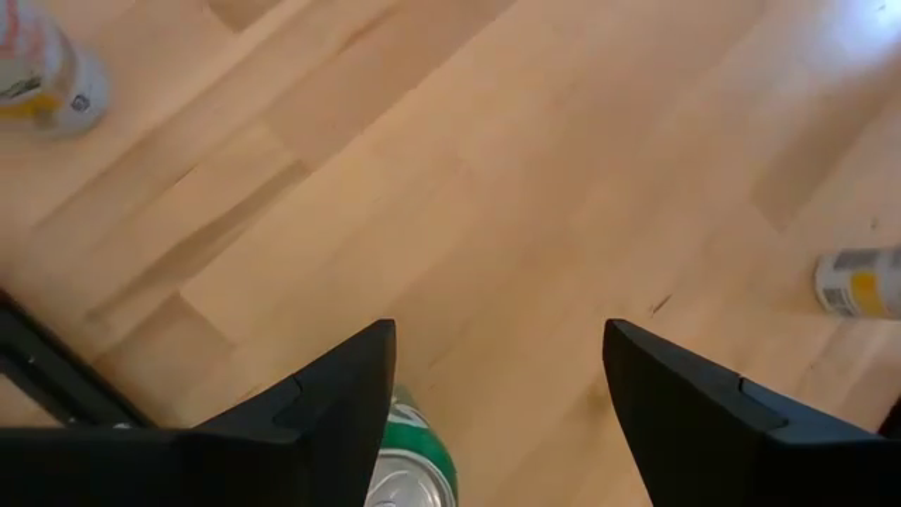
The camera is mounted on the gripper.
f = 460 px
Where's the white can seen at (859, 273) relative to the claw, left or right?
right
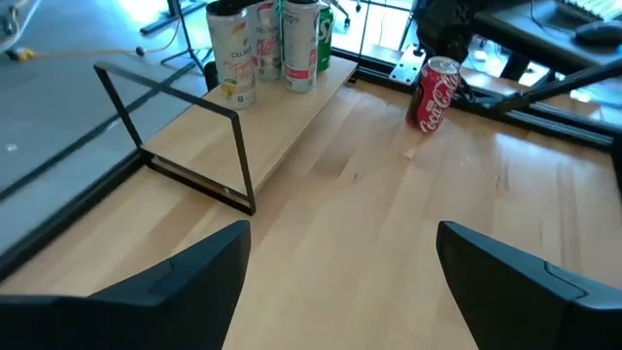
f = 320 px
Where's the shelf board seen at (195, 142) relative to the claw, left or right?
left
